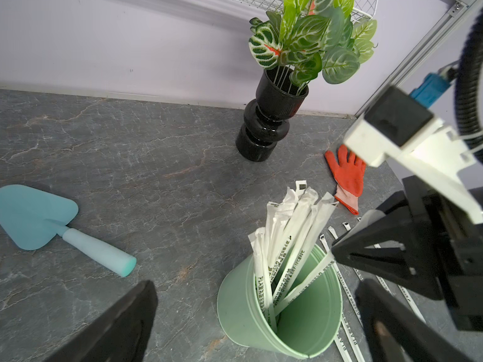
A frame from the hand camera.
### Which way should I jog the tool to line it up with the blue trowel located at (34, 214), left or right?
left

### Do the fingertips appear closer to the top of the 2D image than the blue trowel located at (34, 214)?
no

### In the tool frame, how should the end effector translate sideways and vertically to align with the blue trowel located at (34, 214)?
11.9 inches to the left; 3.5 inches down

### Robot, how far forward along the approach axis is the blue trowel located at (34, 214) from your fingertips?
around 6.8 inches

